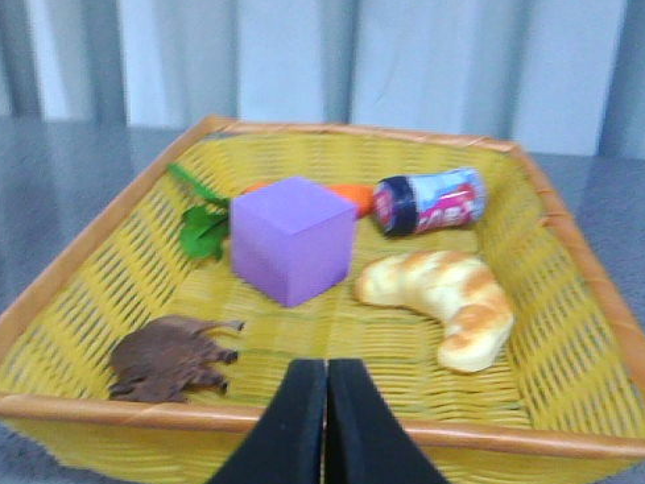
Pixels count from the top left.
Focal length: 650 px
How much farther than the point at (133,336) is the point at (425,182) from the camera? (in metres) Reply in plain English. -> That's about 0.165 m.
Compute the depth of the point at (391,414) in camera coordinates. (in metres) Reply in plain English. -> Depth: 0.092 m.
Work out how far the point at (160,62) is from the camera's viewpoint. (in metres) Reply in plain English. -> About 0.704 m from the camera.
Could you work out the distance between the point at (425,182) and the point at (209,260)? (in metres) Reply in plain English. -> approx 0.176 m
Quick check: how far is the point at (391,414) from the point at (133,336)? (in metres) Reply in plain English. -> Close to 0.271 m.
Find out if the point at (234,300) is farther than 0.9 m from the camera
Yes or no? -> no
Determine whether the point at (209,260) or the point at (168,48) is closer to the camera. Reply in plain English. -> The point at (209,260), it seems.
